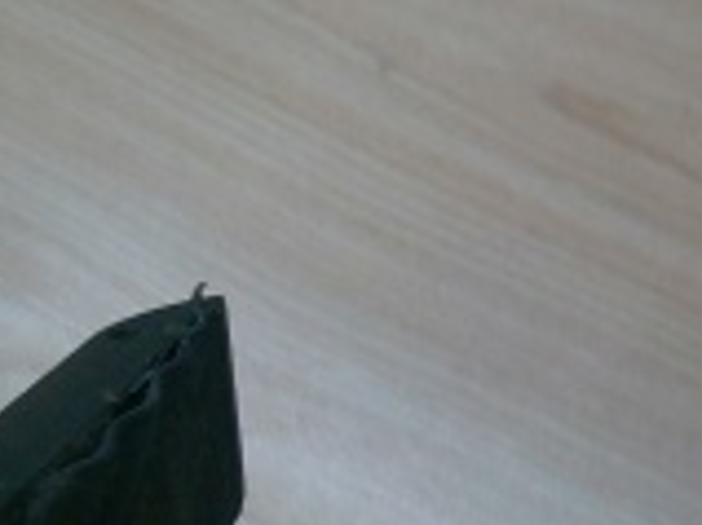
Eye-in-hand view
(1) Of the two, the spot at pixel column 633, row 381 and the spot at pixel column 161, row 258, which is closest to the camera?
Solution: the spot at pixel column 633, row 381
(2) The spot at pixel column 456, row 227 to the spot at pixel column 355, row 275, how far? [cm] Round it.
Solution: approximately 2 centimetres
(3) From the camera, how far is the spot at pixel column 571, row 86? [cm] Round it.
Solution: approximately 20 centimetres
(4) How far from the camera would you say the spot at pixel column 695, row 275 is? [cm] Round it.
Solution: approximately 18 centimetres
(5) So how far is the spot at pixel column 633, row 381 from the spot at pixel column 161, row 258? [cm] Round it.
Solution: approximately 9 centimetres
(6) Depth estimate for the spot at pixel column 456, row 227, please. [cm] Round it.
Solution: approximately 19 centimetres
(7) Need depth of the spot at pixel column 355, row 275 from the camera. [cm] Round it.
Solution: approximately 19 centimetres
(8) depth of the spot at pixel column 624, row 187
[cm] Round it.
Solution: approximately 19 centimetres
